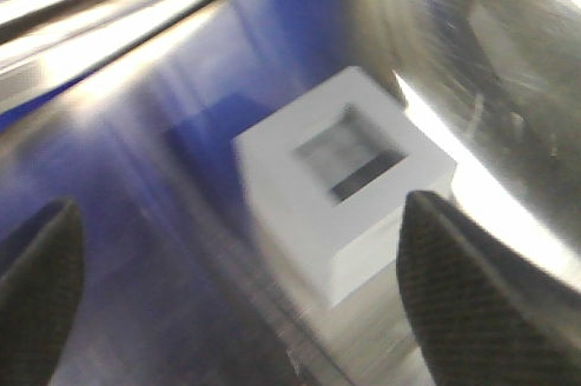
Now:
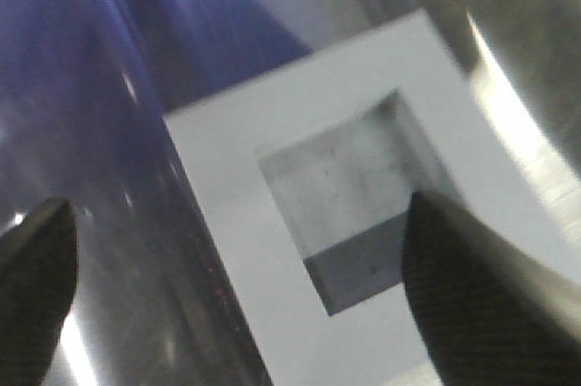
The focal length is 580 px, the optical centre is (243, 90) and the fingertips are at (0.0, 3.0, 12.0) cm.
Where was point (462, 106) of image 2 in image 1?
[386, 104]
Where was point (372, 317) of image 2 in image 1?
[361, 197]
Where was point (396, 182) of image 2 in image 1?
[361, 149]
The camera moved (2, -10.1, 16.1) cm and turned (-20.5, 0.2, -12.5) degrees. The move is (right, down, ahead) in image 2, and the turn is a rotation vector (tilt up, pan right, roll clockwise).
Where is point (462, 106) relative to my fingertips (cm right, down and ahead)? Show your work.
Match in image 1: (386, 104)
Lens distortion: small
With the camera's turn undone = (386, 104) rotated by (20.5, -0.2, 12.5) degrees = (407, -76)
Disparity in y = -76 - 106 = -182 px
Pixels from centre = -76 - 90 = -166 px
Depth = (focal length * move down - pixels from centre * move ahead) / disparity = (580 * (-10.1) - (-166) * 16.1) / (-182) = (-5858 - (-2672.6)) / (-182) = -3185.4 / (-182) = 17.5 cm
Right of the camera = (x - centre x) * depth / focal length = (462 - 243) * 17.5 / 580 = 6.6 cm
Down from the camera = (y - centre y) * depth / focal length = (106 - 90) * 17.5 / 580 = 0.5 cm
Offset = (right, down, depth) - fingertips = (6.6, 0.5, 17.5) - (0.0, 3.0, 12.0) = (6.6, -2.5, 5.5) cm
Would the fingertips close on that exact spot? no
